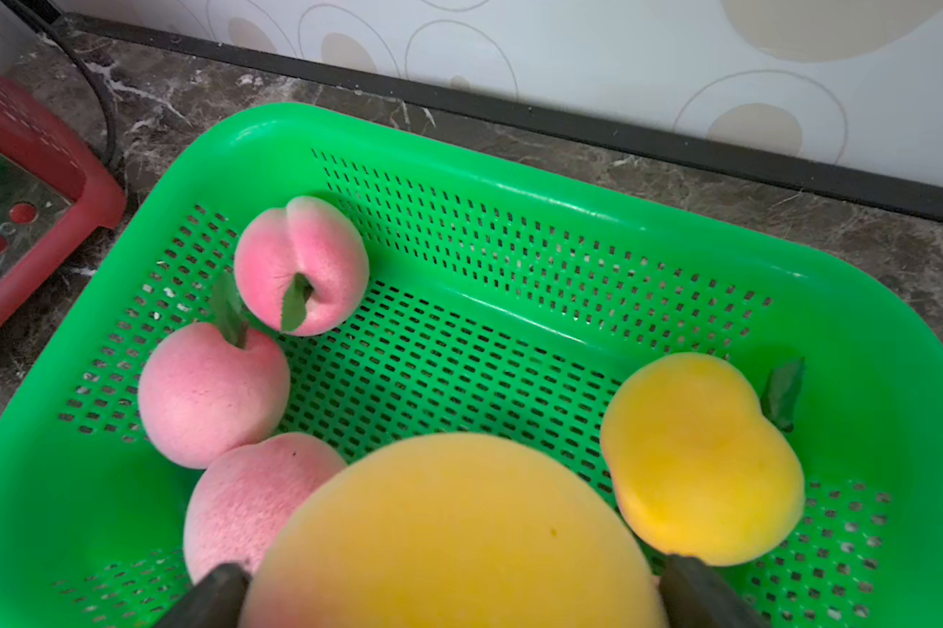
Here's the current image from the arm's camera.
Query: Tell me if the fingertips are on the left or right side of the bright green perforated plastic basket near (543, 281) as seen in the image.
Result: left
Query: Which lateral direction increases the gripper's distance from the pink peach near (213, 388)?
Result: right
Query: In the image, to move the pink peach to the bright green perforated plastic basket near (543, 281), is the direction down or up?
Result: up
